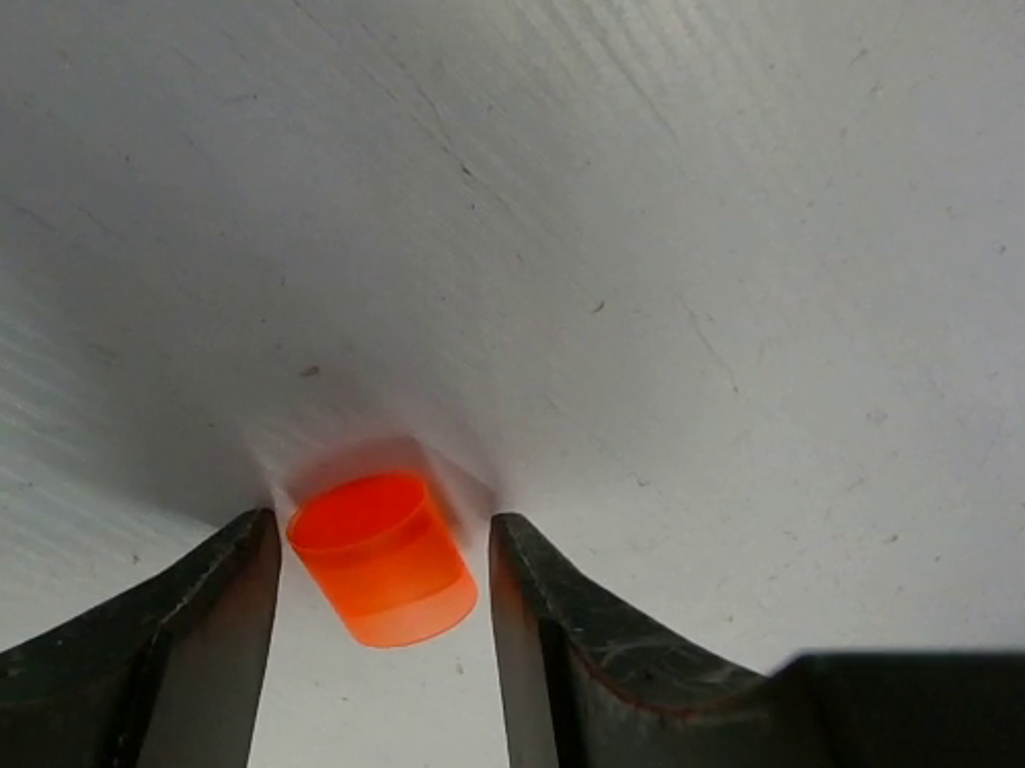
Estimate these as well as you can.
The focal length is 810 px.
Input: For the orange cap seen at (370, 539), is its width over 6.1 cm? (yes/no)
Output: No
